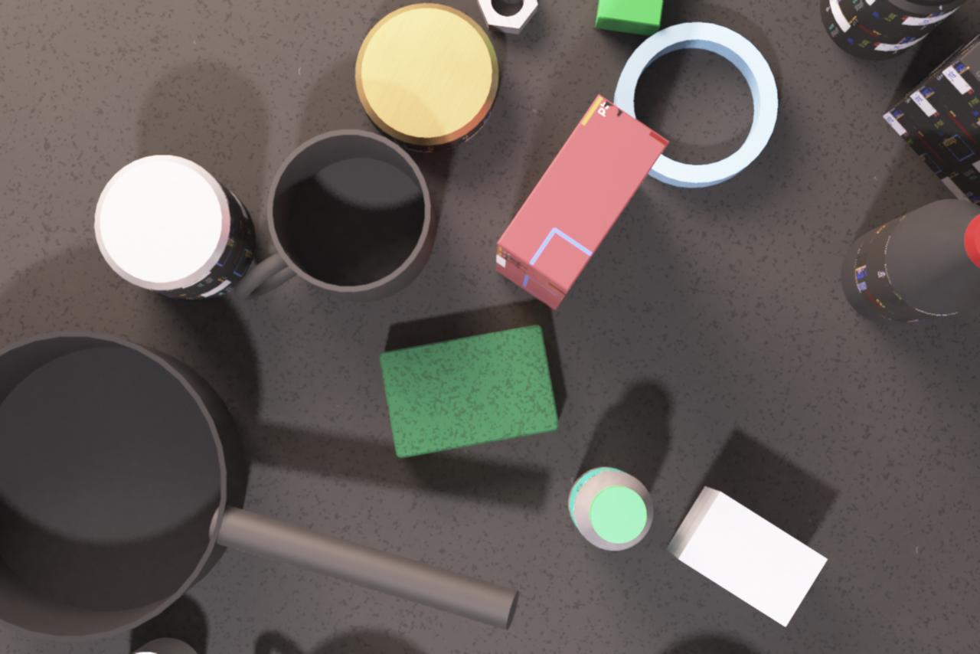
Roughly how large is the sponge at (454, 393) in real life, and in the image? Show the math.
Physical span ≈ 9.6 cm
Endpoints: (388, 405), (549, 376)
Span in the image = √((549 − 388)² + (405 − 376)²) = 164 px
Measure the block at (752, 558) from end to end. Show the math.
Physical span ≈ 8.3 cm
Endpoints: (686, 517), (806, 592)
Span in the image = √((806 − 686)² + (592 − 517)²) = 142 px
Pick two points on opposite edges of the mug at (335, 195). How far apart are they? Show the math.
Physical span ≈ 9.3 cm
Endpoints: (334, 296), (336, 130)
Span in the image = √((336 − 334)² + (296 − 130)²) = 166 px
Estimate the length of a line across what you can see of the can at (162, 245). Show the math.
Physical span ≈ 7.3 cm
Endpoints: (131, 282), (217, 180)
Span in the image = √((217 − 131)² + (282 − 180)²) = 133 px
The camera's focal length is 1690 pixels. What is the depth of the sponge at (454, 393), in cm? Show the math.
Distance from the camera = focal length × physical span / span in the image = 1690 × 9.6 / 164 = 98.9 cm
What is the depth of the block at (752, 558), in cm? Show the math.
Distance from the camera = focal length × physical span / span in the image = 1690 × 8.3 / 142 = 98.8 cm
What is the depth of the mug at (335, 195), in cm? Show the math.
Distance from the camera = focal length × physical span / span in the image = 1690 × 9.3 / 166 = 94.7 cm
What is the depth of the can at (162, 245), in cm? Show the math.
Distance from the camera = focal length × physical span / span in the image = 1690 × 7.3 / 133 = 92.8 cm
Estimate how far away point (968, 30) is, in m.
1.03
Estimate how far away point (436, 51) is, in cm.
99.7
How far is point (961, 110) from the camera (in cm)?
91.3
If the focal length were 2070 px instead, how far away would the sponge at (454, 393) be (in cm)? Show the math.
Distance from the camera = focal length × physical span / span in the image = 2070 × 9.6 / 164 = 121.2 cm
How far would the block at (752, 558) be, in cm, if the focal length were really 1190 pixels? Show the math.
Distance from the camera = focal length × physical span / span in the image = 1190 × 8.3 / 142 = 69.6 cm
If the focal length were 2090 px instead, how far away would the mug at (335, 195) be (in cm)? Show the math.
Distance from the camera = focal length × physical span / span in the image = 2090 × 9.3 / 166 = 117.1 cm
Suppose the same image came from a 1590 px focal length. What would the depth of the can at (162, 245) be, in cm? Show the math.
Distance from the camera = focal length × physical span / span in the image = 1590 × 7.3 / 133 = 87.3 cm
